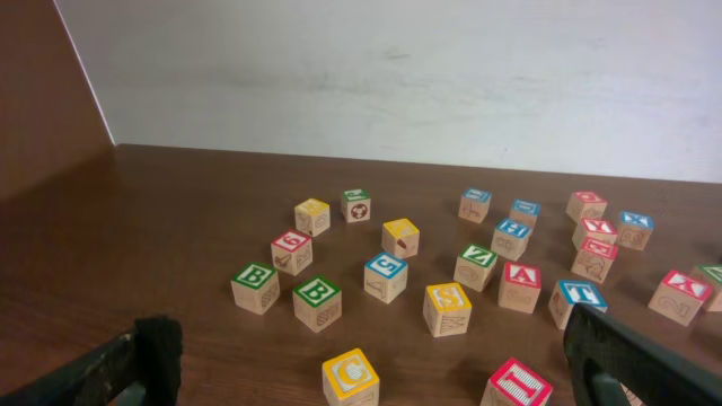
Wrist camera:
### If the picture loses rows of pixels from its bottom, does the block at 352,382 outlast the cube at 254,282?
no

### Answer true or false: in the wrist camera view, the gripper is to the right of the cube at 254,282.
true

